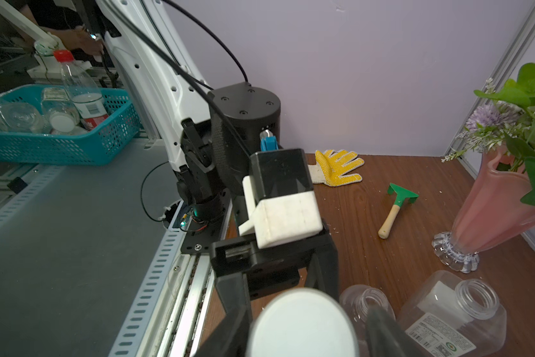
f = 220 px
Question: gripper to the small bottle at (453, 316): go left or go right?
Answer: right

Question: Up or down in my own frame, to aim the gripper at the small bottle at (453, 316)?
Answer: down

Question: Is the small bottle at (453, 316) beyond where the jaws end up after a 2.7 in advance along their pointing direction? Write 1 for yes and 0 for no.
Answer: 1

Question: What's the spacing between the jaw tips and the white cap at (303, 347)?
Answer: 25 mm

